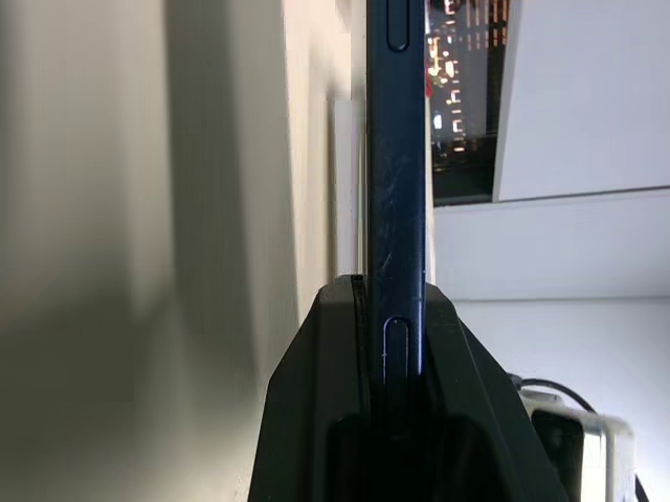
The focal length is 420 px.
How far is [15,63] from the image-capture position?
66mm

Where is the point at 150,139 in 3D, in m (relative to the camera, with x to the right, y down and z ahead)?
(-0.043, -0.026, 0.092)

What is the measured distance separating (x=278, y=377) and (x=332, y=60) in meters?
0.22

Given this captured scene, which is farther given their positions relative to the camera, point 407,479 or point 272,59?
point 272,59

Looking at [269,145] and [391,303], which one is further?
[269,145]

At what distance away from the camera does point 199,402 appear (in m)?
0.10

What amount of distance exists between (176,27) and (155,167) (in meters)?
0.04

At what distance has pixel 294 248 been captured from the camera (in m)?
0.17

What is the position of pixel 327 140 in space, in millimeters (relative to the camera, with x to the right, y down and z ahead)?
(-5, -61, 222)

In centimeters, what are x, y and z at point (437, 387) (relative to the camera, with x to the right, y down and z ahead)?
(1.5, 2.0, 6.0)

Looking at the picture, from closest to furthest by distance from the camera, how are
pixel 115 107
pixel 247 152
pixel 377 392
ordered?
pixel 377 392 → pixel 115 107 → pixel 247 152

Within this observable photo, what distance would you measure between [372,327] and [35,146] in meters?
0.06

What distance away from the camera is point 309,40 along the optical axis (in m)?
0.20

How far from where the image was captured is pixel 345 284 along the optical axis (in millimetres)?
88

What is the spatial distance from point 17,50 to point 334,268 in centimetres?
17.0

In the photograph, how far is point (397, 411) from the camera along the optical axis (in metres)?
0.06

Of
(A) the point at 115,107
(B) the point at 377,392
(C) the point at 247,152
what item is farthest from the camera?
(C) the point at 247,152

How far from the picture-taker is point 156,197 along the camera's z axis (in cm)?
9.2

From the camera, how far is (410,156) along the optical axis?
2.51 inches

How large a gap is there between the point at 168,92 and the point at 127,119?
0.02m

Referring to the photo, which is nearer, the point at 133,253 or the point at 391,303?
the point at 391,303

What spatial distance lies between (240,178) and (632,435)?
0.679 feet

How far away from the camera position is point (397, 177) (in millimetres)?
64
